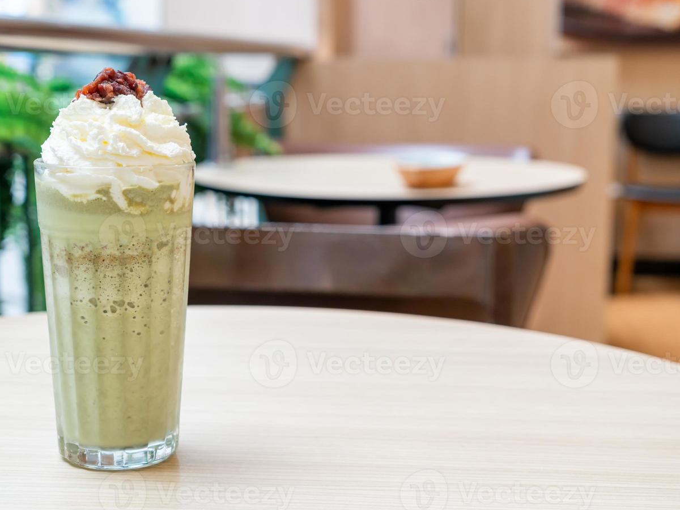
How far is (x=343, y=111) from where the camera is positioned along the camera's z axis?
12.2 ft

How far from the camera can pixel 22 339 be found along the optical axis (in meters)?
0.87

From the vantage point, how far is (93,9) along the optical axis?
148 inches

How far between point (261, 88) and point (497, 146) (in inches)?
40.0

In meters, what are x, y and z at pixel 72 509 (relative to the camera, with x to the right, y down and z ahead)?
(-0.16, 0.15, 0.53)

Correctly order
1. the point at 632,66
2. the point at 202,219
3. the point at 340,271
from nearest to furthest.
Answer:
1. the point at 340,271
2. the point at 202,219
3. the point at 632,66

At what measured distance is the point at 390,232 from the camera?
4.57 feet

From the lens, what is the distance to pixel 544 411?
719 mm

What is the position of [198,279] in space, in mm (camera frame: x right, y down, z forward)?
(-239, 41, 1479)

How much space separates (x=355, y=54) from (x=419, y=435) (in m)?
3.64

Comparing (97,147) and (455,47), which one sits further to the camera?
(455,47)

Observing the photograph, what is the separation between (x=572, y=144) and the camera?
3691mm

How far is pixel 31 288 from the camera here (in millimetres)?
1920

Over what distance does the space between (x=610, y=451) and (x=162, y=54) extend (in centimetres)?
184

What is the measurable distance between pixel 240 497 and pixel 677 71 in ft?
18.2

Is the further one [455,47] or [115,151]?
[455,47]

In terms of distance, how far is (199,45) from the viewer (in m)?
2.28

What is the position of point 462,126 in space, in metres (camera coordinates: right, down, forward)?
(0.52, -0.55, 3.76)

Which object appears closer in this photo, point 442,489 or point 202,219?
point 442,489

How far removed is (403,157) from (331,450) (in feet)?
5.94

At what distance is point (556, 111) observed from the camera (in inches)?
145

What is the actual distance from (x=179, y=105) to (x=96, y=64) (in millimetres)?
433

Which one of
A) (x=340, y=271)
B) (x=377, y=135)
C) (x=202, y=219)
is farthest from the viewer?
(x=377, y=135)
